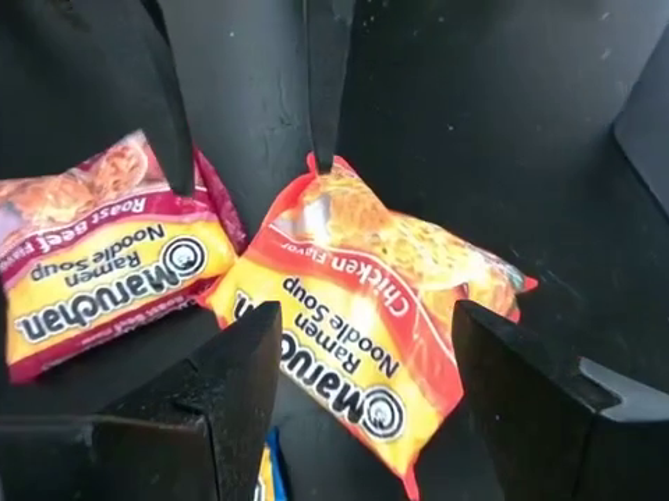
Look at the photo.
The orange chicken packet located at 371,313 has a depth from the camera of 20.2 cm.
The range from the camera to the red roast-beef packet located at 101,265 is 22.8 cm.
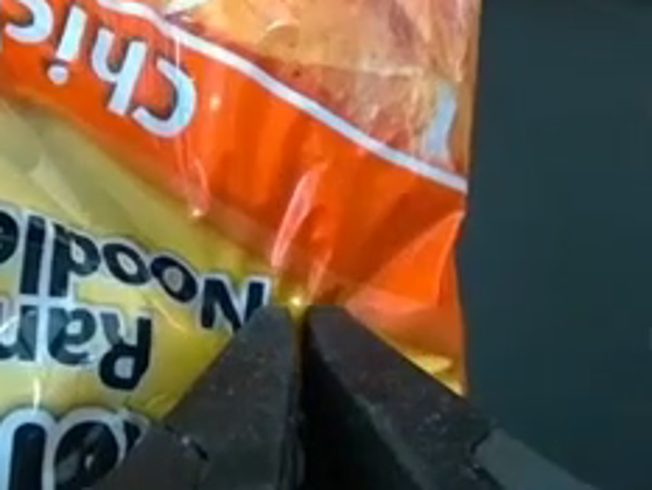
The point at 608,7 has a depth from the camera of 15.2 cm.
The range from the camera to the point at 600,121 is 14.6 cm.
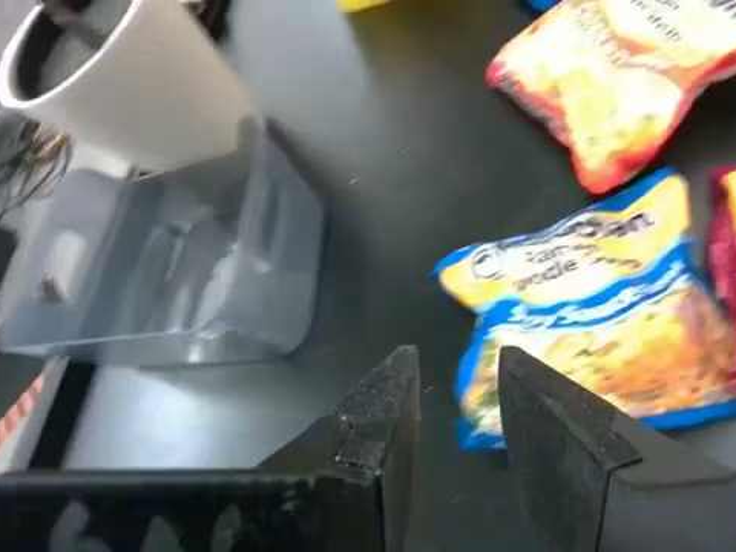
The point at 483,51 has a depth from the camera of 34.7 cm.
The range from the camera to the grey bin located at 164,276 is 41.5 cm.
